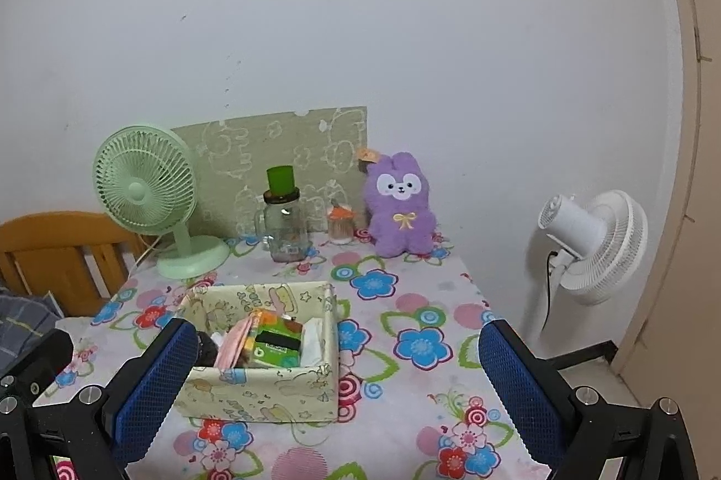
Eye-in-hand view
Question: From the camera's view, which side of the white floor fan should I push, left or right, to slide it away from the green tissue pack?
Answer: left

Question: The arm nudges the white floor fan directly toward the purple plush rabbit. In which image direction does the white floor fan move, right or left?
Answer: left

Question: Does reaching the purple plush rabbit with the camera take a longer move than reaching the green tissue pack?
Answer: yes

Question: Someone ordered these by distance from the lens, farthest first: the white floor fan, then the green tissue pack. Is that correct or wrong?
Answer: correct

